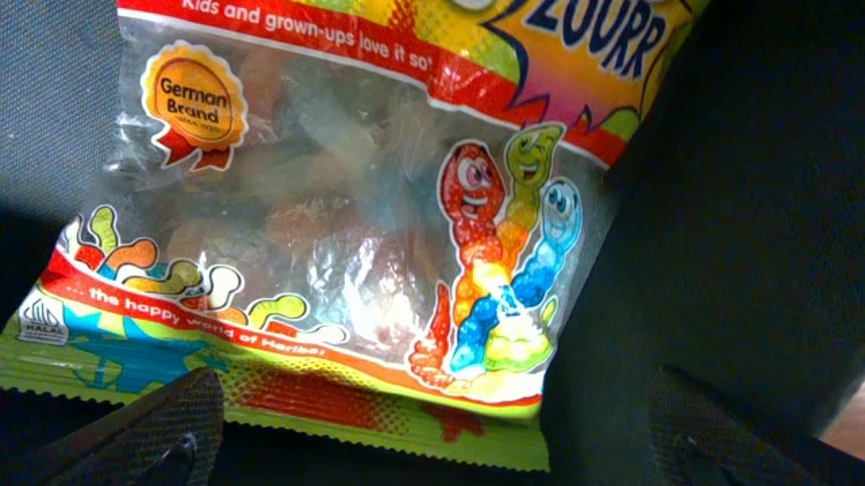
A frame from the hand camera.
Input: How far must the fingertips go to be at the Haribo bag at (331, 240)?
Output: I estimate 0.051 meters.
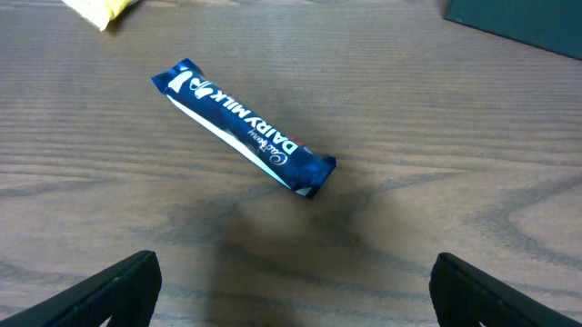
Input: How far must the fingertips go to be at the blue chocolate bar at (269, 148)?
Output: I estimate 0.109 meters.
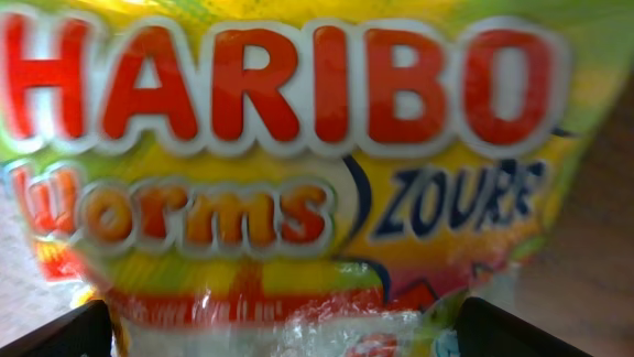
Input: How far must the fingertips go to be at the Haribo bag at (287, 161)?
Output: I estimate 0.049 meters.
